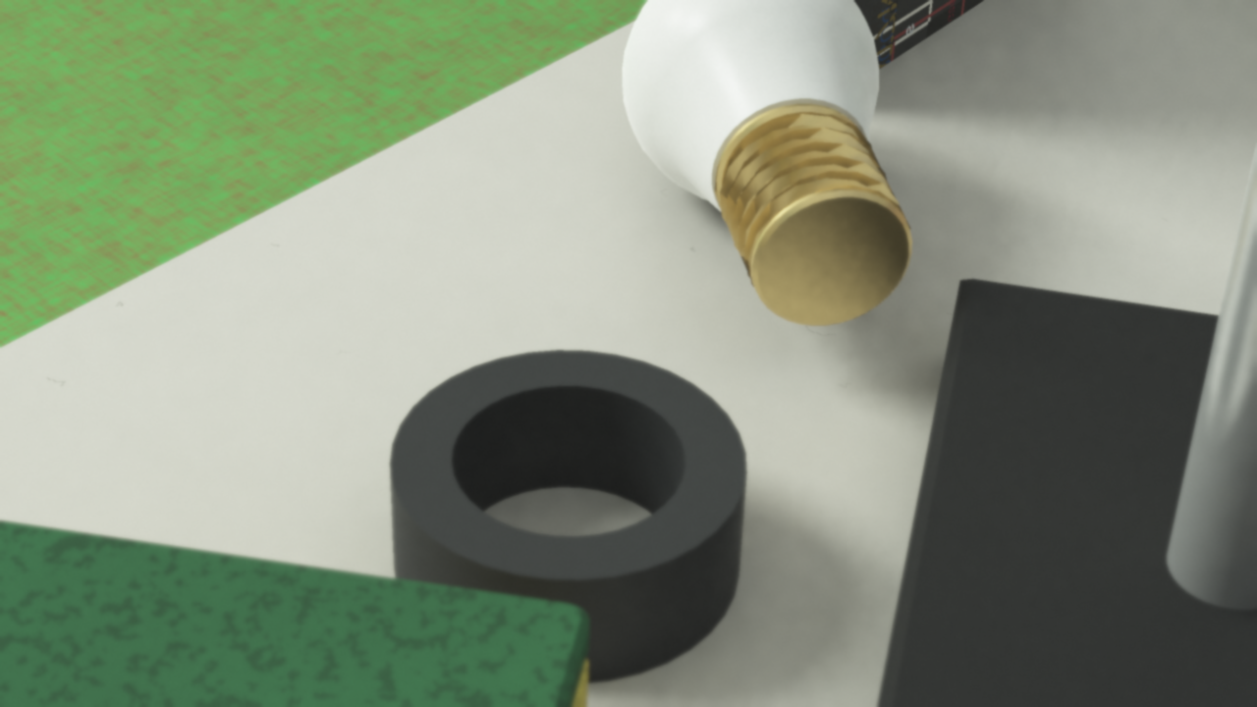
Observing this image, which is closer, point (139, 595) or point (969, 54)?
point (139, 595)

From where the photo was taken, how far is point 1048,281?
1.329 ft

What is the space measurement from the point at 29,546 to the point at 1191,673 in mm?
144

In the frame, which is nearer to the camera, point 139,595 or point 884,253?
point 139,595

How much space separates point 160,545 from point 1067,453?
12.8 cm

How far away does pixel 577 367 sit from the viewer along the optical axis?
0.352m

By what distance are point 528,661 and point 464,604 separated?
0.012 meters

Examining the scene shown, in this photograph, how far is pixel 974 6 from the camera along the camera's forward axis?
47.5 centimetres

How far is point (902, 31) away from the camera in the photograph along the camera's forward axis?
457mm

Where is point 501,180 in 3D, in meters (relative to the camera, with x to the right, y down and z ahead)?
(-0.022, -0.030, 0.424)

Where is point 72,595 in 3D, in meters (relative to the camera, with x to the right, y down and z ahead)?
(-0.065, 0.028, 0.285)

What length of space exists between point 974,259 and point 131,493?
0.145 m

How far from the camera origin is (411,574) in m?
0.332

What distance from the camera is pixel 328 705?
27.3cm

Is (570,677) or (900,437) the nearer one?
(570,677)

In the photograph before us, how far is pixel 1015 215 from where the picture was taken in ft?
1.378

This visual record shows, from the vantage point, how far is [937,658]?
0.311 metres
